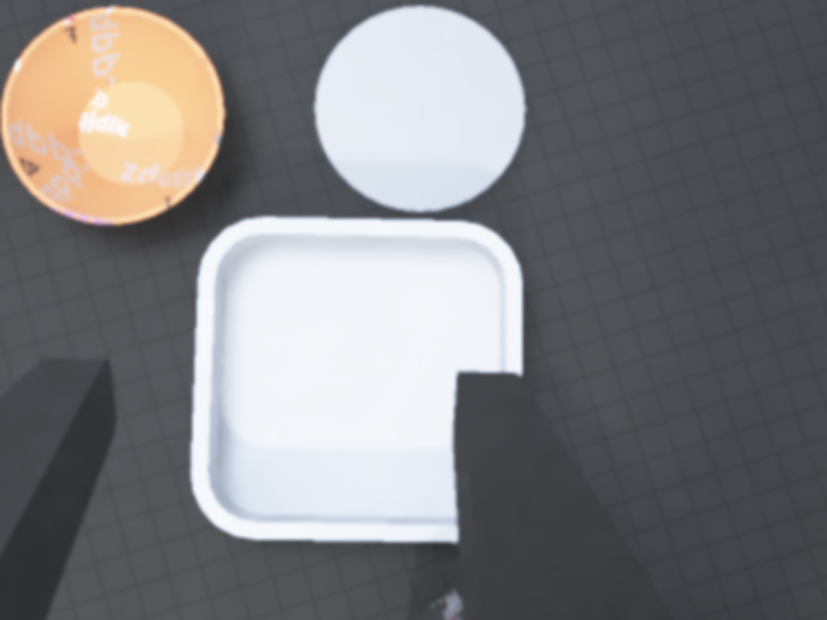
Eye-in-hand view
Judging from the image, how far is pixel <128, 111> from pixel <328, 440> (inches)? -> roughly 6.8 inches
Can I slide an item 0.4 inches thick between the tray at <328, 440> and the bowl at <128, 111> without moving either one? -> yes
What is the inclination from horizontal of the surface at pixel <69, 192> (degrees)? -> roughly 58 degrees
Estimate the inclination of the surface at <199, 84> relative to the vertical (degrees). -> roughly 32 degrees
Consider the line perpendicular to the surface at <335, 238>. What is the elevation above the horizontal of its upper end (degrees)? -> roughly 9 degrees
